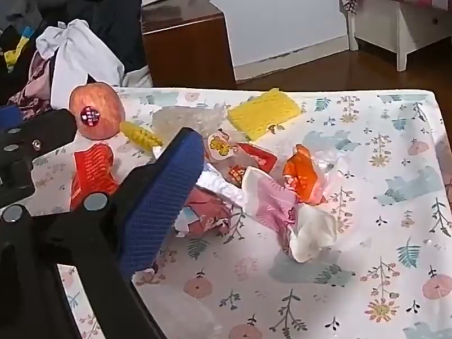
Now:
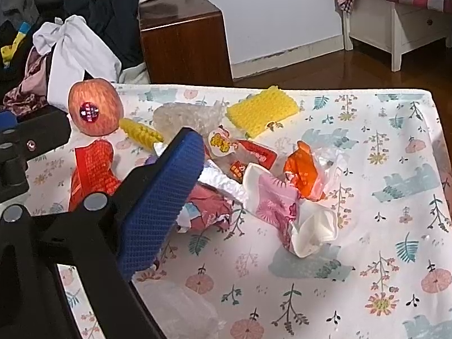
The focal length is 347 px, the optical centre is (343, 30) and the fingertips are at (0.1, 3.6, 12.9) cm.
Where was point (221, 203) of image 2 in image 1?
[220, 207]
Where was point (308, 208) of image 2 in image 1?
[307, 212]
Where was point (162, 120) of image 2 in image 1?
[162, 123]
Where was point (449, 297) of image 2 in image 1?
[451, 303]
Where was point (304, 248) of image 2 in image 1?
[304, 253]
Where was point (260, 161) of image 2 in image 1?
[259, 164]
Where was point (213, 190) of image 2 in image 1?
[212, 194]
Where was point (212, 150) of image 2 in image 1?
[212, 153]
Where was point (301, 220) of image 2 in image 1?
[300, 225]
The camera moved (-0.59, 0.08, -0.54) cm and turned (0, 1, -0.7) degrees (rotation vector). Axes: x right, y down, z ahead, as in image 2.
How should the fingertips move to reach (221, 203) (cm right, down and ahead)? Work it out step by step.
Same point in image 1: (220, 207)
Lens distortion: too large to triangulate
Depth by eye ≈ 25.0 cm
Right of the camera ≈ -10.2 cm
Down from the camera ≈ 14.5 cm
From the fingertips = (right, down, depth) - fingertips = (-10.2, 14.5, 25.0) - (0.1, 3.6, 12.9) = (-10.3, 10.9, 12.1) cm
Would the fingertips close on that exact spot? no
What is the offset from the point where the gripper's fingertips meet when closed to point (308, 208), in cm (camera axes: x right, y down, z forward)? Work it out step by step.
Same point in image 1: (307, 212)
Lens distortion: too large to triangulate
Depth by eye ≈ 22.9 cm
Right of the camera ≈ -2.6 cm
Down from the camera ≈ 13.1 cm
From the fingertips = (right, down, depth) - fingertips = (-2.6, 13.1, 22.9) - (0.1, 3.6, 12.9) = (-2.7, 9.5, 10.0) cm
Would the fingertips close on that exact spot? no
